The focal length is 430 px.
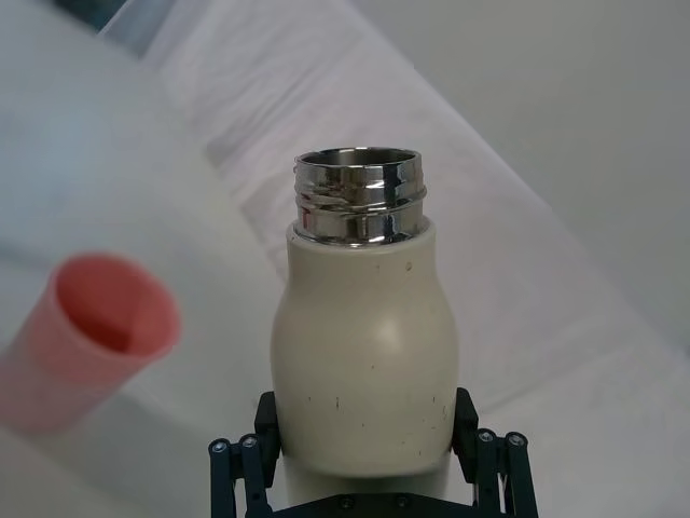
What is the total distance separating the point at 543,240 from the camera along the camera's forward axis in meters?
0.487

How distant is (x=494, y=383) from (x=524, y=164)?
427 mm

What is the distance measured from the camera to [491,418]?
1.598 ft

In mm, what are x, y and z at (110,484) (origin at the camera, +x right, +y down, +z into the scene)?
(-132, 121, 233)

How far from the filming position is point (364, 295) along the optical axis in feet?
0.414

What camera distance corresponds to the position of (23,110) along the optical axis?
0.392 metres

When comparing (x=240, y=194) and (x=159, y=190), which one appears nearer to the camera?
(x=159, y=190)

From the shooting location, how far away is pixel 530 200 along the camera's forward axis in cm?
50.5

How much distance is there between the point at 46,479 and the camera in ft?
0.698

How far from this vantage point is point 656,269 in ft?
2.110

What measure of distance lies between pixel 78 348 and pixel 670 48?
871 millimetres

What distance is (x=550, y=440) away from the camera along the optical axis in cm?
46.1

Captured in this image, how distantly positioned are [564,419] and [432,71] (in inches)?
26.05

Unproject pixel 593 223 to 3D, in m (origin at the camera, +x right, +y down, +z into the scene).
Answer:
(0.400, -0.068, 0.688)

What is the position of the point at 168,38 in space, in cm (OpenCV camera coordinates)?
(-33.8, -42.8, 79.2)

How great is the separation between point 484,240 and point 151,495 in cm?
42.2

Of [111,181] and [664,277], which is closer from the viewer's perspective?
[111,181]

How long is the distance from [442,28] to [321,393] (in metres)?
0.869

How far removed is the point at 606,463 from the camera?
43.9 cm

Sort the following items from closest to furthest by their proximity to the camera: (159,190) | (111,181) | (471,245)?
1. (111,181)
2. (159,190)
3. (471,245)

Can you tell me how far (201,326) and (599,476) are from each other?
0.433m

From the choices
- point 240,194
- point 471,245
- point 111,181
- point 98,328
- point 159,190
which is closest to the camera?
point 98,328

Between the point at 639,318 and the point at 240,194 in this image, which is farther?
the point at 240,194
